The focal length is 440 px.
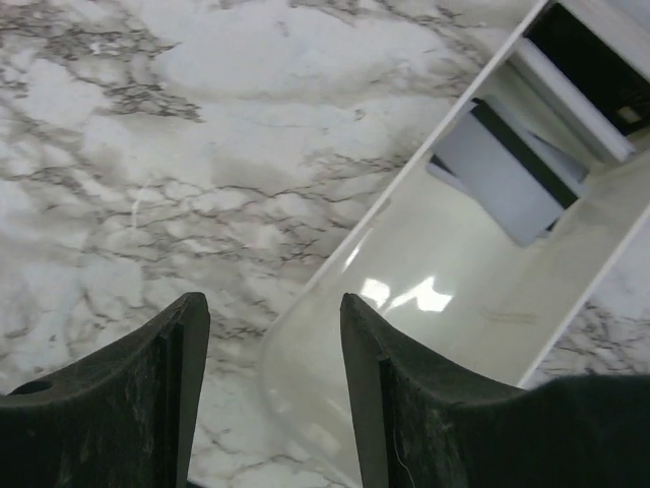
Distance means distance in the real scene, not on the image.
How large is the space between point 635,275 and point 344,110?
0.209 metres

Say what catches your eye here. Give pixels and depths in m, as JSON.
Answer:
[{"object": "white tray", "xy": [465, 295], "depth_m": 0.281}]

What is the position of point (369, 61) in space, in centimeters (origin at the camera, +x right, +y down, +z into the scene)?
(2.9, -12.1, 29.5)

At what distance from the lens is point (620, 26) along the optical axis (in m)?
0.244

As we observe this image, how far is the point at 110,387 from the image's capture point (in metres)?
0.070

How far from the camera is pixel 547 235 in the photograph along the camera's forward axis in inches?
11.23

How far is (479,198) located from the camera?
0.284 m

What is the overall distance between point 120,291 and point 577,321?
0.939 ft

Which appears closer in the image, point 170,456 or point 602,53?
point 170,456

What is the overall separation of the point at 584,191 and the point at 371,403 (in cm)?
25.5

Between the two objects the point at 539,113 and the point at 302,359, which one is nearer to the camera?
the point at 302,359

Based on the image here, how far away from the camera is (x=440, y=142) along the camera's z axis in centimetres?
28.8

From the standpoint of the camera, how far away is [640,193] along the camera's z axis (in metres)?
0.220

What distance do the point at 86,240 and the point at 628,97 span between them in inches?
13.07

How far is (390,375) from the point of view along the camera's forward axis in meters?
0.081

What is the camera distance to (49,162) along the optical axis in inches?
10.89

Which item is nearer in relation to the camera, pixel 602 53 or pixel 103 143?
pixel 602 53

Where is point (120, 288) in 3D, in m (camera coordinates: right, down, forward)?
(-0.131, 0.028, 0.270)
